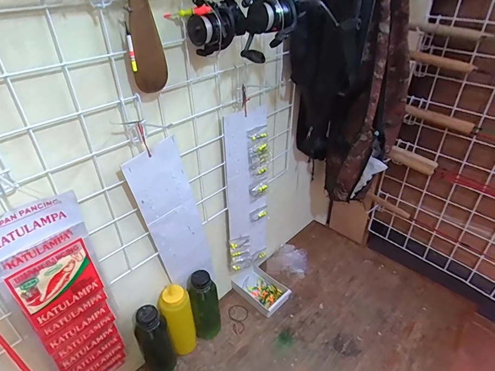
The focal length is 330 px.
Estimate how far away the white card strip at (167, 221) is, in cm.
60.9
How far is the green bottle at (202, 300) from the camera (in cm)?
73.9
